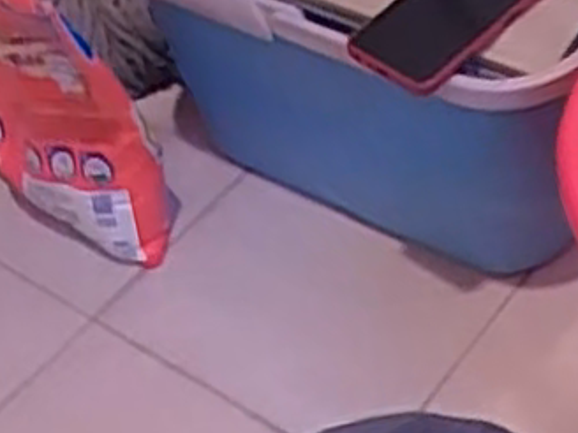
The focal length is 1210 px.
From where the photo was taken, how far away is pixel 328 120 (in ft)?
3.326

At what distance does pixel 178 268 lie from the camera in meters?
1.178

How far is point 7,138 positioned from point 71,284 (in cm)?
14.7

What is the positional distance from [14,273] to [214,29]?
1.108ft

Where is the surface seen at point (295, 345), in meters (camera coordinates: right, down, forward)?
(0.006, 0.110, 1.037)

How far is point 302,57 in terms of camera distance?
949 millimetres

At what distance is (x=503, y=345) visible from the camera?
1.019m

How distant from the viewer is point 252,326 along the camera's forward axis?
1.069 metres

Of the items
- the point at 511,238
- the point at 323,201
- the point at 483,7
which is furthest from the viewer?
the point at 323,201

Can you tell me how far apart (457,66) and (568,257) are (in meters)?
0.278

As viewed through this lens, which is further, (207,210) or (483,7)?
(207,210)

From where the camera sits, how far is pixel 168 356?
1.079 meters

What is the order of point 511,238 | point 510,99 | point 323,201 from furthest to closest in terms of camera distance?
1. point 323,201
2. point 511,238
3. point 510,99

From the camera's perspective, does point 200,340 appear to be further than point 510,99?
Yes

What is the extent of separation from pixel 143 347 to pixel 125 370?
25mm

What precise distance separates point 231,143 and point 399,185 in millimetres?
217

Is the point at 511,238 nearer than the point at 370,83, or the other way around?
the point at 370,83

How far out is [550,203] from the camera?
0.972m

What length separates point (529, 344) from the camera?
1.019m

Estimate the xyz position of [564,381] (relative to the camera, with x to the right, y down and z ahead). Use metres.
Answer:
(0.228, 0.137, 0.987)

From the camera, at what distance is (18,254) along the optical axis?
1.190 m

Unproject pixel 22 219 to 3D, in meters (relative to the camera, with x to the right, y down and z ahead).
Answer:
(-0.249, 0.002, 1.184)

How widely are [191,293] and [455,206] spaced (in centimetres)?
26.3
